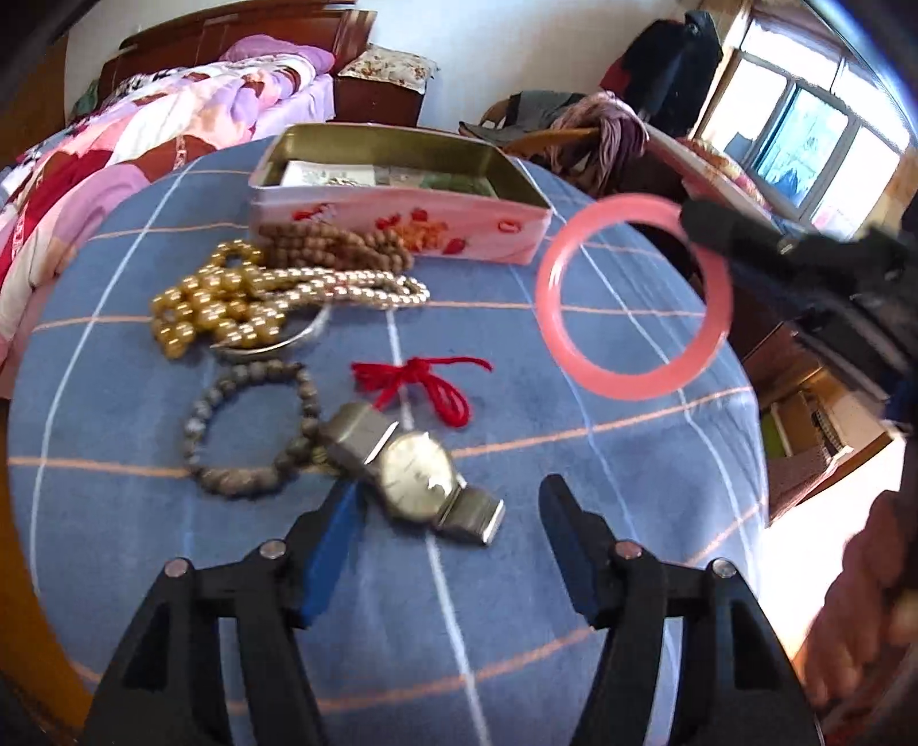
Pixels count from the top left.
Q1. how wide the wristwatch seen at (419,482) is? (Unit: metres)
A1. 0.029 metres

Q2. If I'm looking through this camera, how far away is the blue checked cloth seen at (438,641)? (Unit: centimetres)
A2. 9.6 centimetres

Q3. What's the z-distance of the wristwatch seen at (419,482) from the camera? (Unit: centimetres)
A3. 11.4 centimetres

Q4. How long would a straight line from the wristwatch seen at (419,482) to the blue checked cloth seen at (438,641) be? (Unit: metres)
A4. 0.057 metres

